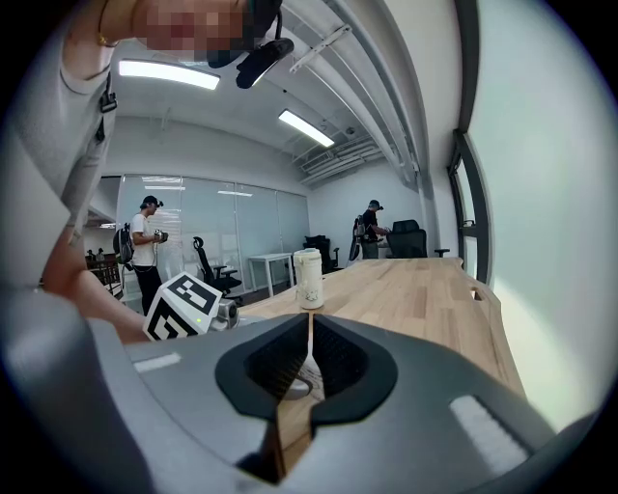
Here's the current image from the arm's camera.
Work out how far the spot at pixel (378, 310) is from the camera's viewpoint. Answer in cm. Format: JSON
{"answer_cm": 37.2}
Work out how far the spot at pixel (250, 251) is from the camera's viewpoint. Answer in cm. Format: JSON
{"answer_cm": 303.3}
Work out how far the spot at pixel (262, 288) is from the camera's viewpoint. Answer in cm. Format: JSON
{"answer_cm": 310.3}
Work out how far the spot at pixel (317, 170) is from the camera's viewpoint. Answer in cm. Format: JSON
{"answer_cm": 370.7}
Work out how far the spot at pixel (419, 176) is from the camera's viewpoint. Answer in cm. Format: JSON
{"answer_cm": 218.8}
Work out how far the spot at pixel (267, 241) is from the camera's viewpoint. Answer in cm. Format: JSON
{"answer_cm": 337.2}
